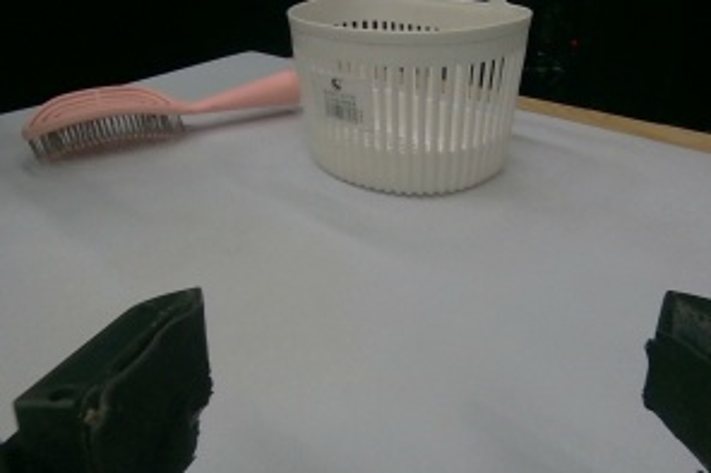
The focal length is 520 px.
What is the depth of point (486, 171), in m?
0.347
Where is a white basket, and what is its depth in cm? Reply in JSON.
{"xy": [407, 63], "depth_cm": 28.7}
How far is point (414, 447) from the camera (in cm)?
19.0
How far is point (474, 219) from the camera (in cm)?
31.8
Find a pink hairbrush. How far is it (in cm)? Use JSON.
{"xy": [92, 118], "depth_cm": 41.3}
